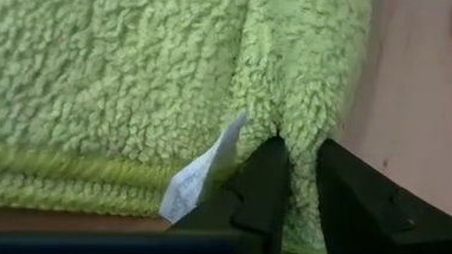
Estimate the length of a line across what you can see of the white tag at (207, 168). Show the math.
Actual size ~ 2.6 cm
Edges: (160, 215), (240, 136)
Size in pixels = sqrt((240 - 160)**2 + (215 - 136)**2) = 112 px
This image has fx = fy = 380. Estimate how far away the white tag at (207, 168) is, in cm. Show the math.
Distance = focal length * actual size / size in pixels = 380 * 2.6 / 112 = 8.8 cm
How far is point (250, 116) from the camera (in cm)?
9.9
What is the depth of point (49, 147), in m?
0.080
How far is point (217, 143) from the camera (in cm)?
9.3
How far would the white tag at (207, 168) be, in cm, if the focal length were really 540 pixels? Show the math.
Distance = focal length * actual size / size in pixels = 540 * 2.6 / 112 = 12.5 cm
